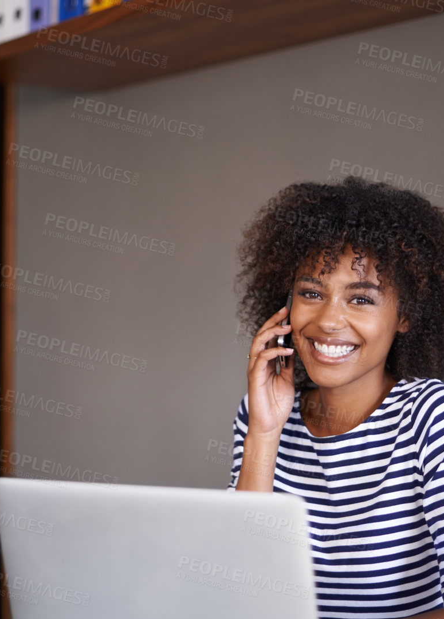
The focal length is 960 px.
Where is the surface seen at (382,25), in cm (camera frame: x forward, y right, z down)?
(208, 35, -62)

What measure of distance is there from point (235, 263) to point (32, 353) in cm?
91

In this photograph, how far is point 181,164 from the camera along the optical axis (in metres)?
2.56

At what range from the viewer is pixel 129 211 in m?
2.71

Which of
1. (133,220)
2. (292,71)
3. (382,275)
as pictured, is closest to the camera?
(382,275)

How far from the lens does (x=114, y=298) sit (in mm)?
2756

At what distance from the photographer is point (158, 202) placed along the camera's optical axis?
8.60 ft

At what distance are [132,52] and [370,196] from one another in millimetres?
890

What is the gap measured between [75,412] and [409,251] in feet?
4.79

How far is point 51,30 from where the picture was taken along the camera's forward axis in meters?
2.19

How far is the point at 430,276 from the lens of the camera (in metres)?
1.75

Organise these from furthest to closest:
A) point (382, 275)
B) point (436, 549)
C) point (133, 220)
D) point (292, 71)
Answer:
point (133, 220), point (292, 71), point (382, 275), point (436, 549)

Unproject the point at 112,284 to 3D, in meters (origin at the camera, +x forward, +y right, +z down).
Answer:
(2.76, -0.31, -0.07)

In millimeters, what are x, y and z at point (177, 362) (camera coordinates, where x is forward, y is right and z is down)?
(2566, -119, 141)

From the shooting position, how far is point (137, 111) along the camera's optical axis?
2672mm

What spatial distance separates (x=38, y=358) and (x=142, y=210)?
643mm

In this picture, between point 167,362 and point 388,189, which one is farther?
point 167,362

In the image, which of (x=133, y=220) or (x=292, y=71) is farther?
(x=133, y=220)

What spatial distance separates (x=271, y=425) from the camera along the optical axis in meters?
1.71

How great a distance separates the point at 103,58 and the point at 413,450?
1355mm

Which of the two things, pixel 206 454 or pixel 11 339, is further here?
pixel 11 339

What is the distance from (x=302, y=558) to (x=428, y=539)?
696 millimetres

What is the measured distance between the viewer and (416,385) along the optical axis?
163 cm
